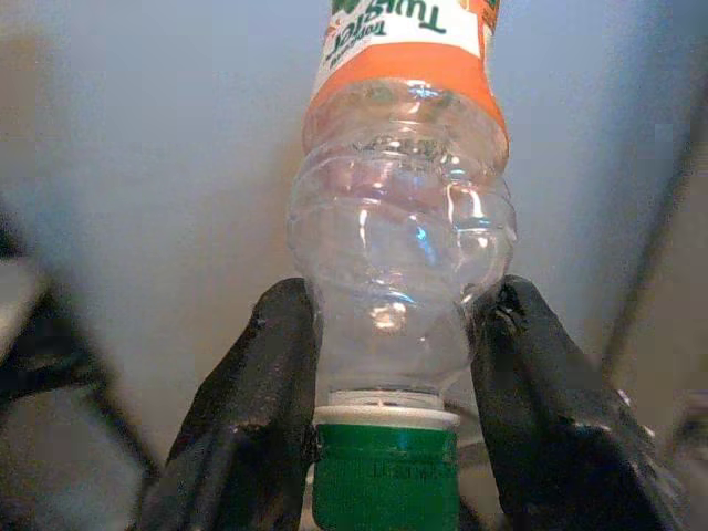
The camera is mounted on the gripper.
The z-distance from the camera to the green cap at pixel (383, 475) is 8 cm.
The z-distance from the camera to the spot at pixel (123, 75) is 37 cm.
The z-distance from the camera to the spot at pixel (487, 261) is 9 cm.
The z-distance from the camera to the spot at pixel (476, 91) is 11 cm.
The z-distance from the camera to the spot at pixel (453, 242) is 9 cm.
The z-distance from the camera to the spot at pixel (410, 284) is 8 cm.
From the lens, the spot at pixel (168, 68) is about 37 cm away.
